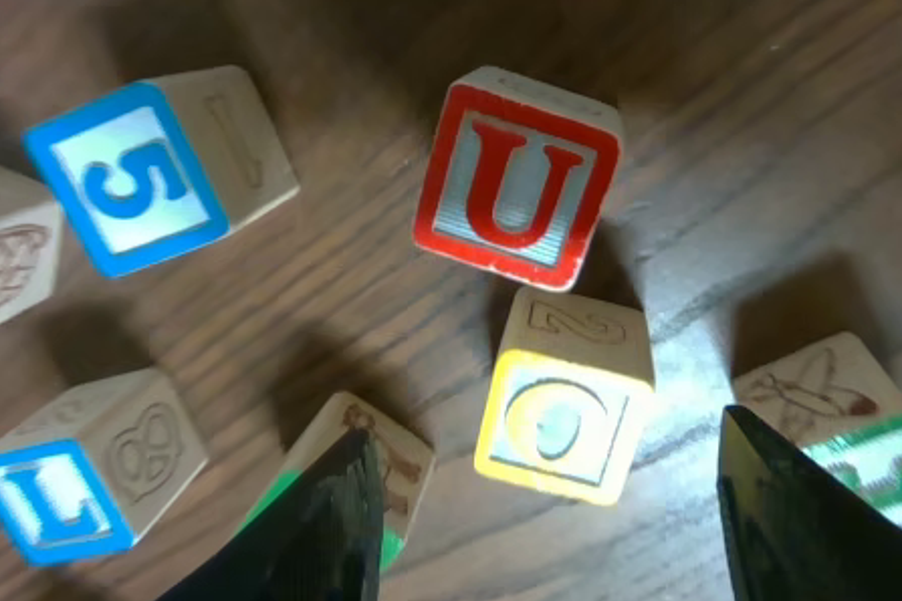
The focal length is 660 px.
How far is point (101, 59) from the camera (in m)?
0.14
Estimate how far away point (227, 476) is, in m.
0.18
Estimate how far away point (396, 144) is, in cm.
14.2
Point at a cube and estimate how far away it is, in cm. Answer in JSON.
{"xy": [162, 166], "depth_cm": 11.6}
